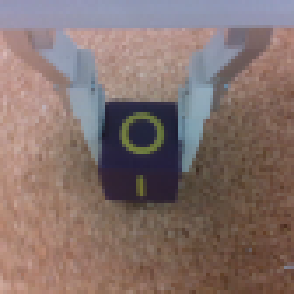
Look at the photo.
Q1. Does the small dark purple cube-like block @ column 138, row 159 fit in 0.08 m of space side to side?
A1. Yes

Q2. Please estimate the real-world length of the small dark purple cube-like block @ column 138, row 159, taking its longest visible dimension. I need it in m. Round it. Just the number.
A2. 0.05

Q3. Depth estimate for the small dark purple cube-like block @ column 138, row 159, please. I need it in m. Round it. Just the number.
A3. 0.16

